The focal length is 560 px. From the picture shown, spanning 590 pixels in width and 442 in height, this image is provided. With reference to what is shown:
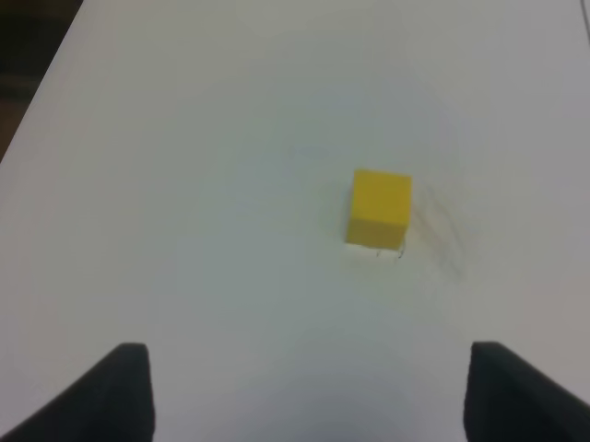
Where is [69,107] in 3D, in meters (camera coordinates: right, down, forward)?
(-0.188, -0.093, 0.474)

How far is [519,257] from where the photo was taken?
1.328ft

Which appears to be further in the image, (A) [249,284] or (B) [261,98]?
(B) [261,98]

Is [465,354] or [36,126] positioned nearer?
[465,354]

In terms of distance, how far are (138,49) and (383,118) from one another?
0.23 meters

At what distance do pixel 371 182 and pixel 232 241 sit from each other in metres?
0.11

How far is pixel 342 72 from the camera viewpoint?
1.616 feet

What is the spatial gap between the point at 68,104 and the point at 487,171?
13.66 inches

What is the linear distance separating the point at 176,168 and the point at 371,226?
0.541 ft

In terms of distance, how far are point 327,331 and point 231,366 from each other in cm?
6.7

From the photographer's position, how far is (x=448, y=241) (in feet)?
1.35

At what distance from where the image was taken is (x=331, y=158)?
1.464ft

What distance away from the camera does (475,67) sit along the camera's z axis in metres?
0.50

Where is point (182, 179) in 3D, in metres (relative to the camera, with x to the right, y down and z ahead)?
(-0.087, -0.030, 0.438)

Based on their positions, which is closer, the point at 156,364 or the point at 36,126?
the point at 156,364

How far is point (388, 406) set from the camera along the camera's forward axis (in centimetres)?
35.6

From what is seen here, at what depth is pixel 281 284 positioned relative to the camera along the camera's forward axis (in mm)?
394

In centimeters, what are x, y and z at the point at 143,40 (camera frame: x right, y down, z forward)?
(-13.7, -16.0, 51.2)

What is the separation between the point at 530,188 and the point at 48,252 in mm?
362

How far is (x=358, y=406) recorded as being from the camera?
35.6 centimetres

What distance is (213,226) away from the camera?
417 millimetres
